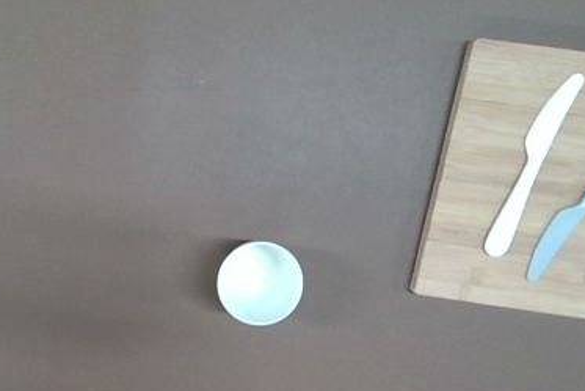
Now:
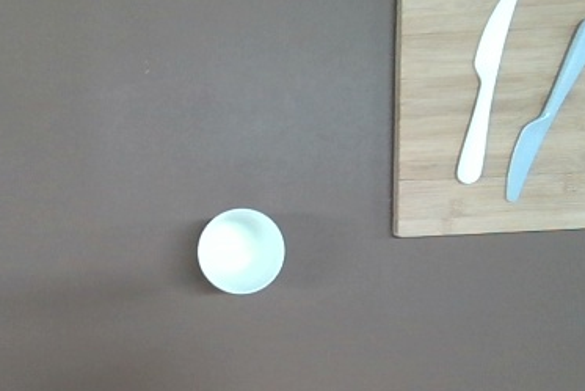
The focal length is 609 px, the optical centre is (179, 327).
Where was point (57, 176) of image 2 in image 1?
[92, 168]
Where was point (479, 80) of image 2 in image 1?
[526, 157]
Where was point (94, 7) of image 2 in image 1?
[161, 6]
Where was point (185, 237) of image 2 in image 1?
[207, 253]
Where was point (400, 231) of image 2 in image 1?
[417, 288]
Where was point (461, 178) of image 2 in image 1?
[488, 249]
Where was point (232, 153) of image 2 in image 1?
[270, 179]
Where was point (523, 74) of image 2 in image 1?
[570, 160]
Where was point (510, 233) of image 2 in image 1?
[522, 310]
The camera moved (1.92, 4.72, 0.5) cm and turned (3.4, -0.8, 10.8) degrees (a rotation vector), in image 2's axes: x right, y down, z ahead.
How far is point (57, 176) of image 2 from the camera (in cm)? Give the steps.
In image 1: (92, 168)
Lens distortion: small
Corrected for the turn = (92, 168) rotated by (-3.4, 0.8, -10.8) degrees = (77, 224)
Disparity in y = 224 − 176 = 48 px
Pixels from centre = 224 − 327 = -103 px
Depth = (focal length × move down − pixels from centre × move ahead) / disparity = (609 × 4.72 − (-103) × 0.5) / 48 = (2874.48 − (-51.5)) / 48 = 2925.98 / 48 = 61.0 cm
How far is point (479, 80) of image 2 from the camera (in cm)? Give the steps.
In image 1: (526, 157)
Lens distortion: small
Corrected for the turn = (526, 157) rotated by (-3.4, 0.8, -10.8) degrees = (497, 132)
Disparity in y = 132 − 80 = 52 px
Pixels from centre = 132 − 327 = -195 px
Depth = (focal length × move down − pixels from centre × move ahead) / disparity = (609 × 4.72 − (-195) × 0.5) / 52 = (2874.48 − (-97.5)) / 52 = 2971.98 / 52 = 57.2 cm
